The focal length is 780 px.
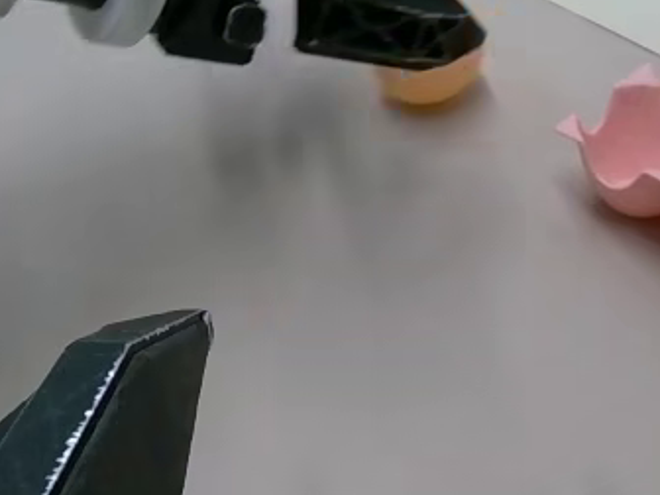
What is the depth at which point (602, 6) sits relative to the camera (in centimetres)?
37.7

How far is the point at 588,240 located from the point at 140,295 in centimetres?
15.0

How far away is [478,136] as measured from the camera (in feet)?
1.00

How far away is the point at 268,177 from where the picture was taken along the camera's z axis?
11.34 inches

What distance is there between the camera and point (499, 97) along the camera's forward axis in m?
0.32

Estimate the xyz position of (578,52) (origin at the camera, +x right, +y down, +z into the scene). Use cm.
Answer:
(11.3, -8.8, 34.8)

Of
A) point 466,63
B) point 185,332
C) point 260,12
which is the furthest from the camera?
point 466,63

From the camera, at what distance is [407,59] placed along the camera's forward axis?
0.870ft

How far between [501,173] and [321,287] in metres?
0.09

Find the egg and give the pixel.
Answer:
(433, 81)

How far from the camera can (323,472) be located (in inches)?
7.92

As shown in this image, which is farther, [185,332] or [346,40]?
[346,40]

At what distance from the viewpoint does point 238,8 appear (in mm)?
238

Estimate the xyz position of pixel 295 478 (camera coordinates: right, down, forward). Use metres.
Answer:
(-0.009, 0.060, 0.200)

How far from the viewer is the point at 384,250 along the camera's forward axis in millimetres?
261

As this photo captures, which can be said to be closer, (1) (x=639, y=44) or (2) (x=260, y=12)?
(2) (x=260, y=12)

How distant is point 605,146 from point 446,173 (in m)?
0.06
